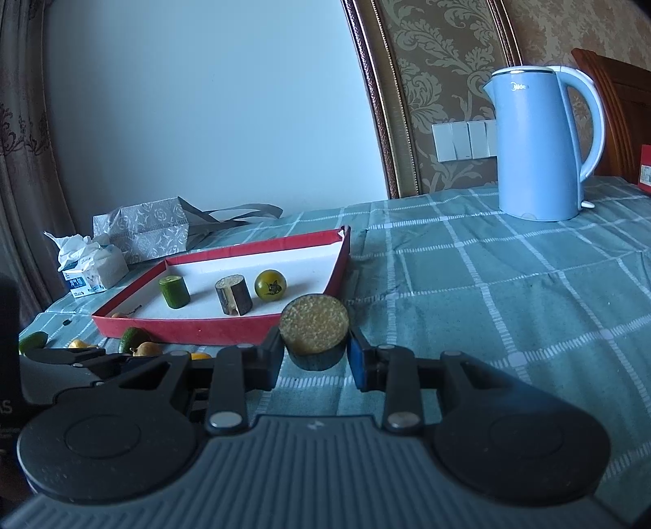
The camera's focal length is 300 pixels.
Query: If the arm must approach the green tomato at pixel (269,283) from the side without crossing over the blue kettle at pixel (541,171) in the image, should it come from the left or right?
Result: Left
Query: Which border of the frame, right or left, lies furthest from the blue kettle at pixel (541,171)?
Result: Left
